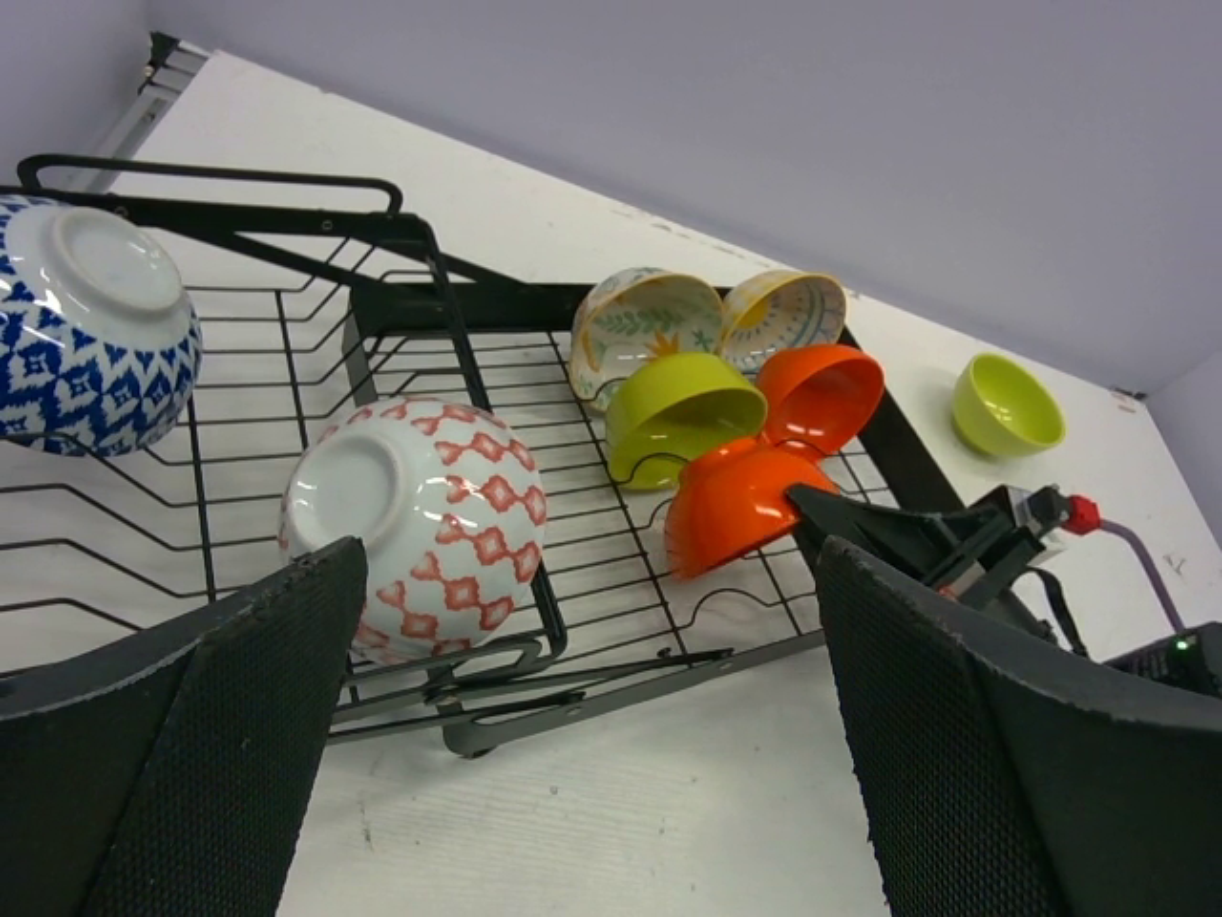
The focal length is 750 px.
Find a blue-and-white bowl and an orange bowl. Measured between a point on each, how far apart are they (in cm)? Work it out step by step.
Blue-and-white bowl: pixel (100, 325), depth ≈ 27.2 cm
Orange bowl: pixel (732, 507), depth ≈ 39.5 cm
Difference across the image ≈ 26.1 cm
Depth difference = 39.5 − 27.2 = 12.3 cm
Total distance = √(difference across the image² + depth difference²) = √(26.1² + 12.3²) = 28.9 cm
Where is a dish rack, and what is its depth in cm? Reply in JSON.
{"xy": [367, 314], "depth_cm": 44.7}
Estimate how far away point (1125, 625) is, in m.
0.666
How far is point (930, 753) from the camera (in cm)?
9.0
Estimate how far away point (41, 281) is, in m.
0.260
